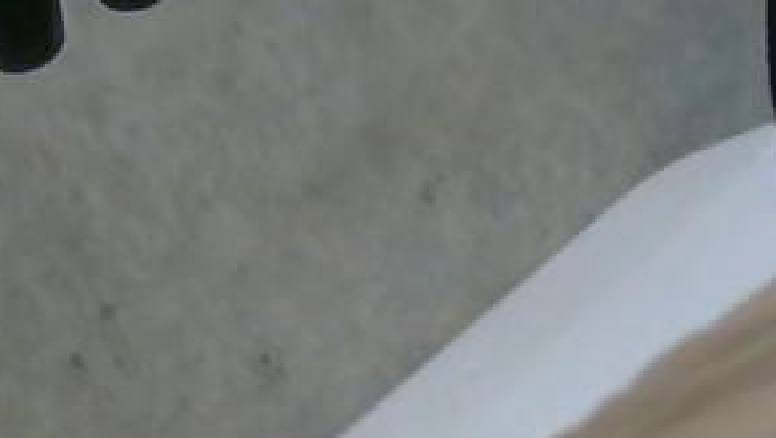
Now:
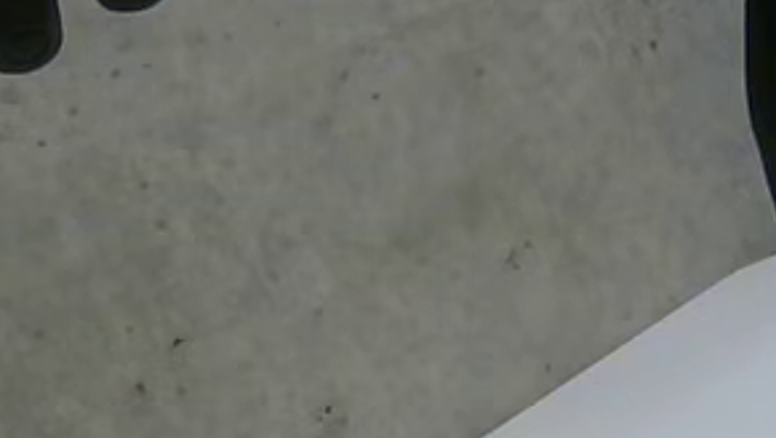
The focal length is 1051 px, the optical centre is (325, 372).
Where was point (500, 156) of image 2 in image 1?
[401, 93]
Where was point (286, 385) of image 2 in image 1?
[220, 341]
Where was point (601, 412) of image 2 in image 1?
[527, 328]
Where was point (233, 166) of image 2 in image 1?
[139, 133]
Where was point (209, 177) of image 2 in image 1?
[117, 146]
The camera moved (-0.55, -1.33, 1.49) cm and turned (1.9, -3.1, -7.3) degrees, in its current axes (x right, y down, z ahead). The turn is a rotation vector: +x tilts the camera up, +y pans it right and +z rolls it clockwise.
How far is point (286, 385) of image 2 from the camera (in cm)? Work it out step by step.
Match in image 1: (220, 341)
Lens distortion: small
With the camera's turn undone = (220, 341) rotated by (-1.9, 3.1, 7.3) degrees = (280, 366)
Shift in y = 366 − 385 = -19 px
Pixels from centre = 366 − 372 = -6 px
Depth = (focal length × move down − pixels from centre × move ahead) ÷ shift = (1051 × (-1.33) − (-6) × 1.49) ÷ (-19) = (-1397.83 − (-8.94)) ÷ (-19) = -1388.89 ÷ (-19) = 73.1 cm
